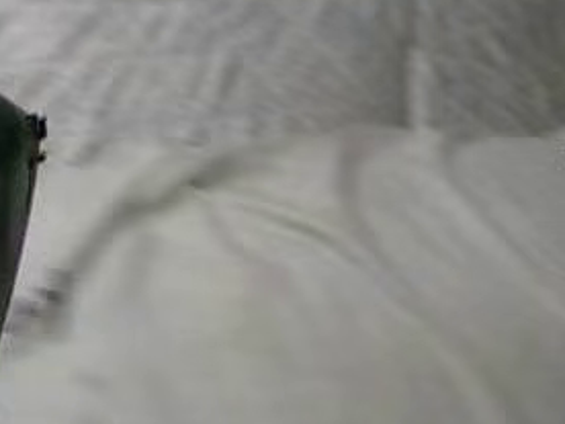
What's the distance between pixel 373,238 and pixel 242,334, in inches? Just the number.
3.7
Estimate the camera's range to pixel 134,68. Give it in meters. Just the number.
0.746
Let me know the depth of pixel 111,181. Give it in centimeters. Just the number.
44.3
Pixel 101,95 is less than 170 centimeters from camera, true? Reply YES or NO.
YES
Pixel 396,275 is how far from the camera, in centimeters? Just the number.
41.8
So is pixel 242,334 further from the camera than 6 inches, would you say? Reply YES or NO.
YES
